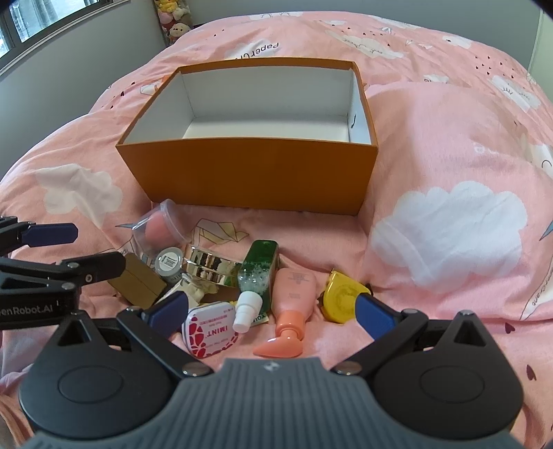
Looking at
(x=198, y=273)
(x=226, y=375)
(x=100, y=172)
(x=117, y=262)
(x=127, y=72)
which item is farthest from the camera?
(x=127, y=72)

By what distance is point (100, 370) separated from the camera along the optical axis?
0.157 feet

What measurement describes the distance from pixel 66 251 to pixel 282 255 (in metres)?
0.273

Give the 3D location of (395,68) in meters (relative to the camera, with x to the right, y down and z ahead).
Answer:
(0.320, -0.426, 0.514)

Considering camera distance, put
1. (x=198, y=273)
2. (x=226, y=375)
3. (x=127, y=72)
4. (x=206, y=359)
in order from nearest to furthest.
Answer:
(x=226, y=375) < (x=206, y=359) < (x=198, y=273) < (x=127, y=72)

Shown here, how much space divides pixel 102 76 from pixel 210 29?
3.012 ft

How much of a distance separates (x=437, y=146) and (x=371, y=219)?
11.5 centimetres

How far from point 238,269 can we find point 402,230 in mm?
169

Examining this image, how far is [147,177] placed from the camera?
30.1 cm

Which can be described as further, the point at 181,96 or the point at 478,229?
the point at 181,96

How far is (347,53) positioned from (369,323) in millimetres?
671

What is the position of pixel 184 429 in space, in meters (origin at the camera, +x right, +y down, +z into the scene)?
(-0.016, 0.037, 0.036)

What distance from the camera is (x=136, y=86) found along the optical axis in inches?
20.79

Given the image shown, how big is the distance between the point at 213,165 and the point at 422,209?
0.730 feet

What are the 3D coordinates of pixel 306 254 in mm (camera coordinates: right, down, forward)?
(40, 25, 296)

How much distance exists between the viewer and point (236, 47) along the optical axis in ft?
1.957

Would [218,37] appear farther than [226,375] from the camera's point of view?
Yes

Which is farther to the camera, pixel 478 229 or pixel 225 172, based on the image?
pixel 225 172

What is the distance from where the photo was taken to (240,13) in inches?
60.89

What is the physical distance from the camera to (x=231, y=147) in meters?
0.246

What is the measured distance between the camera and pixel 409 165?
0.246 meters

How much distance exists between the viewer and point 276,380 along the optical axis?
0.052 m

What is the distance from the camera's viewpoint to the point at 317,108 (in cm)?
41.5
